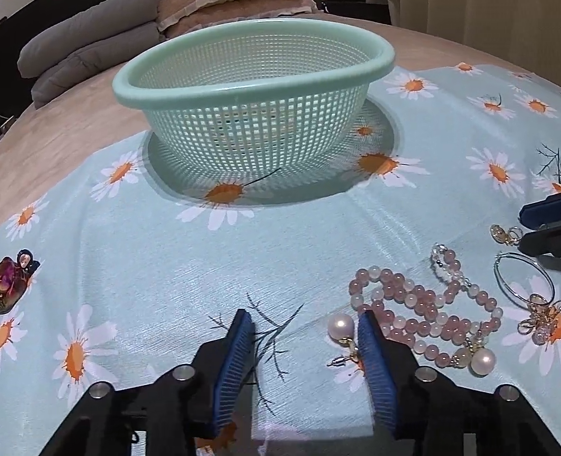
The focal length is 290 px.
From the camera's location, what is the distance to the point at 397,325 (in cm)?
11.4

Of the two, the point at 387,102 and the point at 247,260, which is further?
the point at 387,102

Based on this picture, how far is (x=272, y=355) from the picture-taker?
111 millimetres

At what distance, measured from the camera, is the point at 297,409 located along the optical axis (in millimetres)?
95

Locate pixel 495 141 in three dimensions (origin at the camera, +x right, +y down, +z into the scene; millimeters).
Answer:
(189, -82, 202)

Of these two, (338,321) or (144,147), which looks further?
(144,147)

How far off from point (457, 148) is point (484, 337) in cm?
15.7

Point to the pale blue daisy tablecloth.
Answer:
(161, 278)

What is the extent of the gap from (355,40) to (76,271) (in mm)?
272

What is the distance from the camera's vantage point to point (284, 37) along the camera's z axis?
257 mm

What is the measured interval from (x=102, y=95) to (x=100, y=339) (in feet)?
1.883

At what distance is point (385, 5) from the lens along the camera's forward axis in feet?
4.034

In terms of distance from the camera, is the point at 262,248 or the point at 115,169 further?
the point at 115,169

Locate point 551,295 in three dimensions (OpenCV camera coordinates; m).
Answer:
(0.148, 0.035, 0.106)

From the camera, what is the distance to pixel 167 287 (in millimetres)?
136

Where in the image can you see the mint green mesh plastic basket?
(256,97)

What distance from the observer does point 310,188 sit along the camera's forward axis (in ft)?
0.584

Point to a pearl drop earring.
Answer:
[341,329]

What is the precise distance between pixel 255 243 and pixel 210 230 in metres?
0.028

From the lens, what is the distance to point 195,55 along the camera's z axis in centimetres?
24.6
